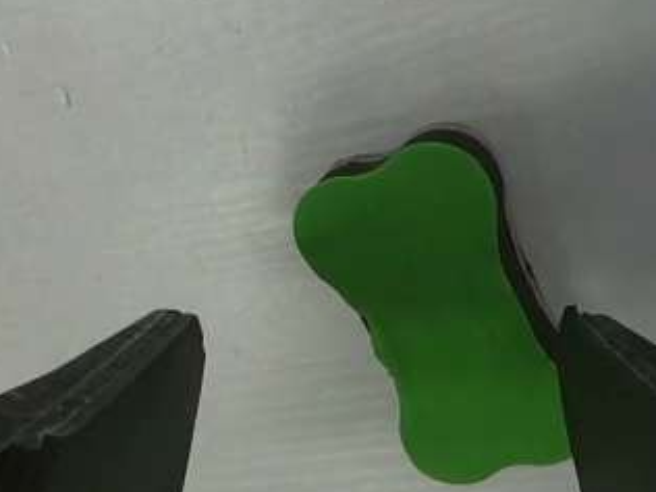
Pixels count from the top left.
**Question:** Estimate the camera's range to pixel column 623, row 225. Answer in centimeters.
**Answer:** Maybe 15.4cm.

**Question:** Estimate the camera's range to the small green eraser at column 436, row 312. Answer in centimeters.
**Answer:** Maybe 15.3cm.

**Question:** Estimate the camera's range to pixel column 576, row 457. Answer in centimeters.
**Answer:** Maybe 13.6cm.

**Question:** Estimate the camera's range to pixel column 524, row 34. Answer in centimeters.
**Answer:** Maybe 14.4cm.

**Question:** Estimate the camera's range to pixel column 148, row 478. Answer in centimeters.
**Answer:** Maybe 12.8cm.

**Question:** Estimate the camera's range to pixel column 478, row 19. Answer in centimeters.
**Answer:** Maybe 14.5cm.

